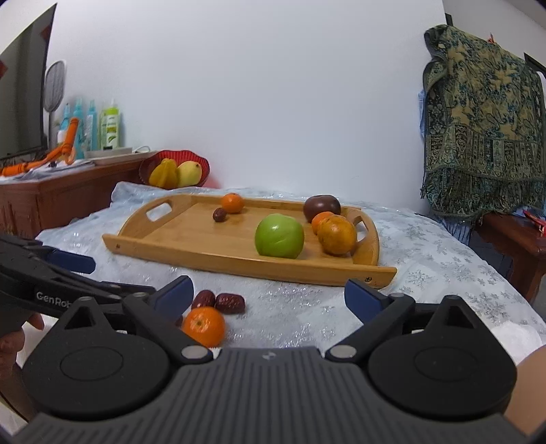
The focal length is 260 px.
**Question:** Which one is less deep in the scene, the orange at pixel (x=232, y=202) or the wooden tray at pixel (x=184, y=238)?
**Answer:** The wooden tray.

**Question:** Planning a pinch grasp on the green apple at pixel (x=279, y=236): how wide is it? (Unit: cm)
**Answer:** 5.7 centimeters.

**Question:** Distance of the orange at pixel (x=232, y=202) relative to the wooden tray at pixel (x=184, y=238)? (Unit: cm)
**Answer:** 13.1 centimeters.

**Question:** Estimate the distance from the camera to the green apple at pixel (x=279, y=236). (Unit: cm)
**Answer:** 27.9 centimeters.

